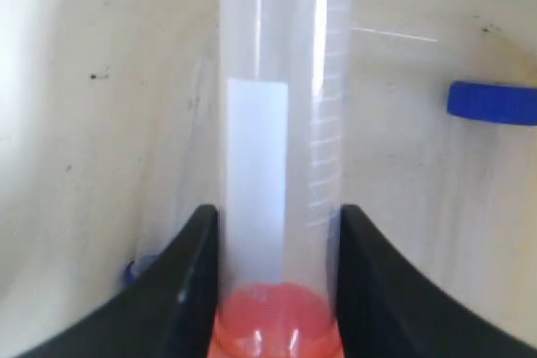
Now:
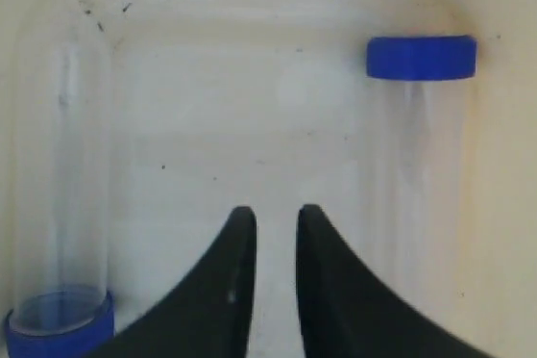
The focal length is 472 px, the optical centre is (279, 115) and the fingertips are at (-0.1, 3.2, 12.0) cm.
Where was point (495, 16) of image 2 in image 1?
out of view
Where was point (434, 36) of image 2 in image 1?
[511, 85]
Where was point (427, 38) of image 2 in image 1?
[506, 87]
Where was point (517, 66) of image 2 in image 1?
out of view
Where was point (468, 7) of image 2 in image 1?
out of view
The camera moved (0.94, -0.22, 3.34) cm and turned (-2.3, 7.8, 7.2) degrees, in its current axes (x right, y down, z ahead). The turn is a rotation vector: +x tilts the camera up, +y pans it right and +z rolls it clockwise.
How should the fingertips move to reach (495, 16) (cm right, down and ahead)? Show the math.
In image 1: out of view, so can't triangulate
Depth by eye ≈ 13.7 cm
Right of the camera = (x - centre x) × depth / focal length = (495 - 279) × 13.7 / 472 = 6.3 cm
Down from the camera = (y - centre y) × depth / focal length = (16 - 115) × 13.7 / 472 = -2.9 cm
From the fingertips = (right, down, depth) - fingertips = (6.3, -2.9, 13.7) - (-0.1, 3.2, 12.0) = (6.4, -6.1, 1.7) cm
Would closing now pinch that exact spot? no
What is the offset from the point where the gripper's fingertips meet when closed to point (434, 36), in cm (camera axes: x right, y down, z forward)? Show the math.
In image 1: (511, 85)
Lens distortion: small
With the camera's turn undone = (511, 85) rotated by (2.3, -7.8, -7.2) degrees = (430, 45)
Parallax in y = 45 - 36 = 9 px, too small to triangulate
Depth by eye ≈ 16.6 cm
Right of the camera = (x - centre x) × depth / focal length = (434 - 279) × 16.6 / 472 = 5.5 cm
Down from the camera = (y - centre y) × depth / focal length = (36 - 115) × 16.6 / 472 = -2.8 cm
From the fingertips = (right, down, depth) - fingertips = (5.5, -2.8, 16.6) - (-0.1, 3.2, 12.0) = (5.6, -6.0, 4.6) cm
Would closing now pinch that exact spot? no
